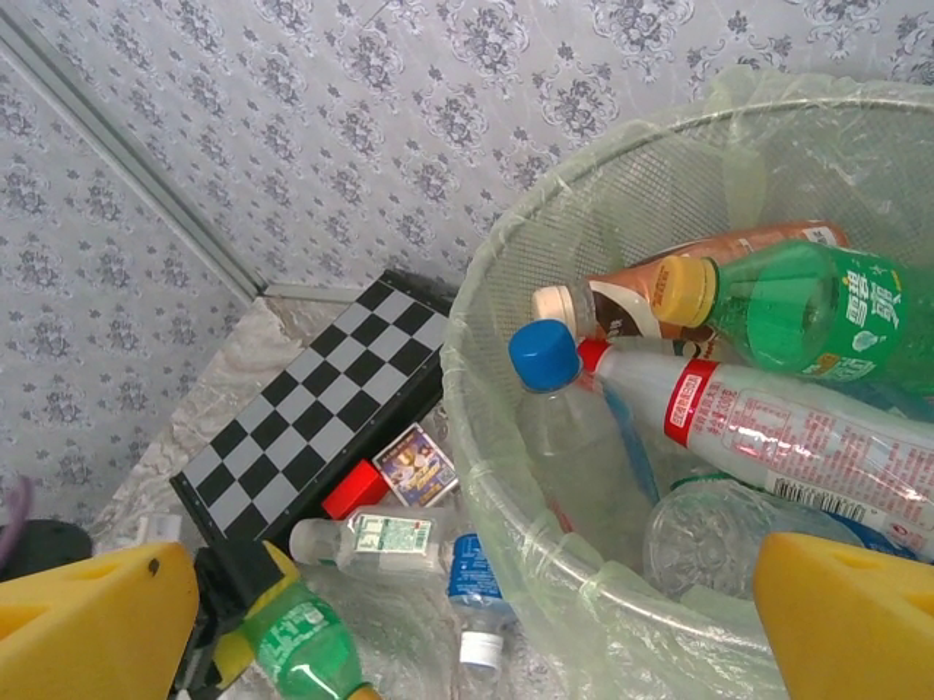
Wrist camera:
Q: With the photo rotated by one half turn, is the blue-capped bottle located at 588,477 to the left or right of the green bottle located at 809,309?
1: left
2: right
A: 2
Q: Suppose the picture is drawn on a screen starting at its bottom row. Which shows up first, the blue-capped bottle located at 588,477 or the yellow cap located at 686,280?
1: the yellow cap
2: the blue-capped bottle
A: 2
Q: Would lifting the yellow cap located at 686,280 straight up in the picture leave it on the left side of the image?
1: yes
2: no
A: 2
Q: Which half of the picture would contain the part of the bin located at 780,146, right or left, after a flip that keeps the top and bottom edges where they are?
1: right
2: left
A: 2
